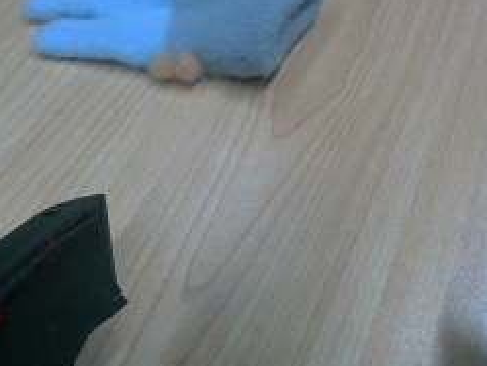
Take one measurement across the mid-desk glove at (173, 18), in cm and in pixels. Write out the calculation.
True size: about 12.6 cm
Edge pixels: (25, 18), (314, 18)
Size in pixels = 314 - 25 = 289 px
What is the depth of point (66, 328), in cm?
7.5
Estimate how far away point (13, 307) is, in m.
0.062
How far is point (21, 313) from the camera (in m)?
0.064
